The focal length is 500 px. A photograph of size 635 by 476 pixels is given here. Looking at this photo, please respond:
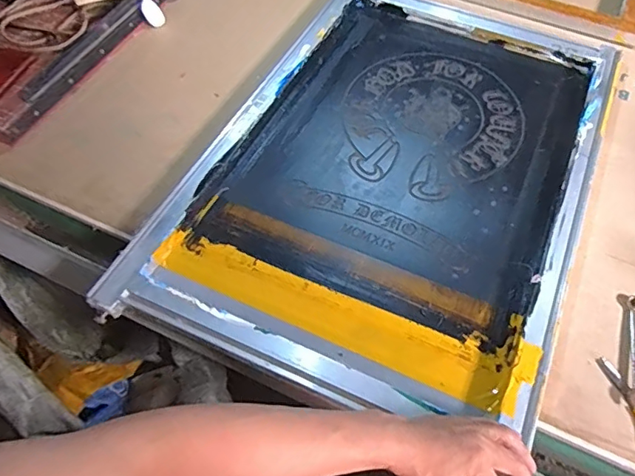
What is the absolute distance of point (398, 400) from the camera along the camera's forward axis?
1.829ft

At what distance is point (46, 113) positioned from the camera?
33.65 inches

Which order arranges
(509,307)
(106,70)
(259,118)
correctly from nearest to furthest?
1. (509,307)
2. (259,118)
3. (106,70)

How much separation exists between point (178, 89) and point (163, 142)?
0.13 m

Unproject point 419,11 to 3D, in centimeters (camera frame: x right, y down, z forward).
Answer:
(20.1, -44.4, 94.4)

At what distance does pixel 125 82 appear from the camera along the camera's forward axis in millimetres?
892

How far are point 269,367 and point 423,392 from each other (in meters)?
0.18

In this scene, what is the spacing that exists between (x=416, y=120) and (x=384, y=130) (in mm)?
58

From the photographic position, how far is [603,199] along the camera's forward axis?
68.7cm

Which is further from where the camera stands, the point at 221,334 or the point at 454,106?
the point at 454,106

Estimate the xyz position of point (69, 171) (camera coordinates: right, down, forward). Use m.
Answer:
(-0.370, -0.103, 0.806)

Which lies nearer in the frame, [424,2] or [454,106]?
[454,106]

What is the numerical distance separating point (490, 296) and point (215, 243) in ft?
1.23

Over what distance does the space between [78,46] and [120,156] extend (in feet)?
0.73

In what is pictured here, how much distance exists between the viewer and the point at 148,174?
0.79 metres

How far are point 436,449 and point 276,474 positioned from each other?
14.9 centimetres

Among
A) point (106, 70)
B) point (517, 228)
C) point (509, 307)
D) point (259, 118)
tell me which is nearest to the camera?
point (509, 307)

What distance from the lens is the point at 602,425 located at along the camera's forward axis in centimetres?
54.3

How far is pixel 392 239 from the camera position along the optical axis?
691 mm

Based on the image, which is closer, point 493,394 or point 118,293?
point 493,394

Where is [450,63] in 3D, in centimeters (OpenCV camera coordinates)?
(24.3, -31.7, 87.1)

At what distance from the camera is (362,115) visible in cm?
81.2

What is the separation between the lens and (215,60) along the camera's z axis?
0.94 m
